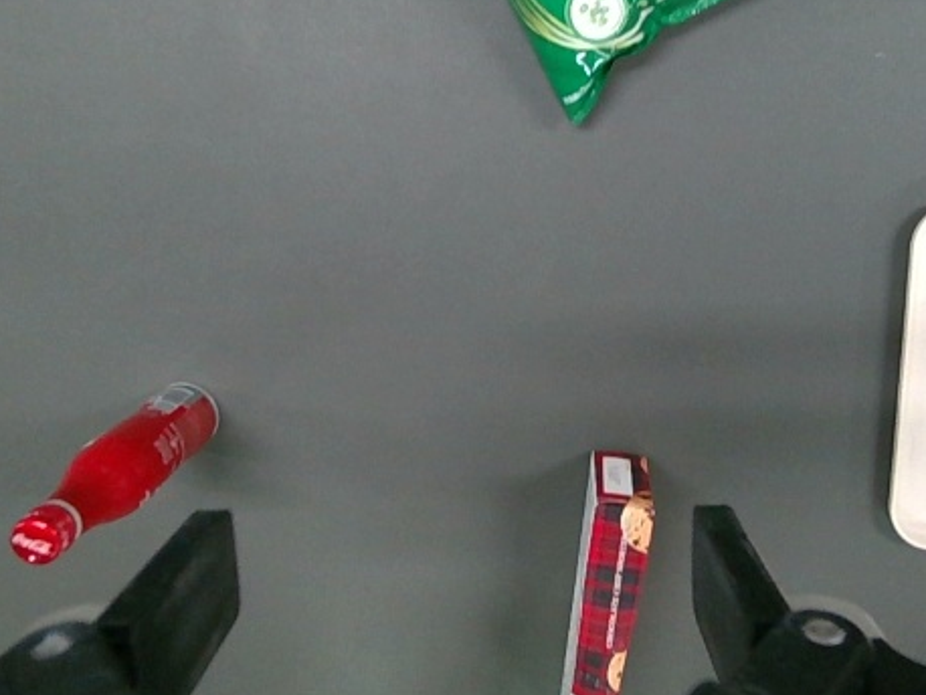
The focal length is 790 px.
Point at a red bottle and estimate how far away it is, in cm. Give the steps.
Location: (120, 469)
Edges: (84, 446), (141, 504)
Apparent span = √((141 - 84)² + (504 - 446)²) = 81 px
Real span ≈ 5.0 cm
Distance = focal length · real span / apparent span = 790 · 5.0 / 81 = 48.8 cm
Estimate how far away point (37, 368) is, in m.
0.593
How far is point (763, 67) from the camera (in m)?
0.548
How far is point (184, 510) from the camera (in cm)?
61.0
